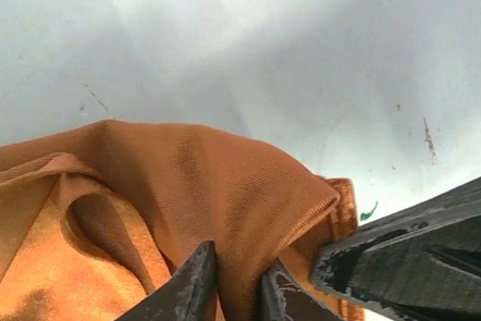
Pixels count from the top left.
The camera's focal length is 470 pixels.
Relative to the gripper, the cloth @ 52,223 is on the left.
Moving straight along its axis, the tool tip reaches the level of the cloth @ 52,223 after 1.9 centimeters.
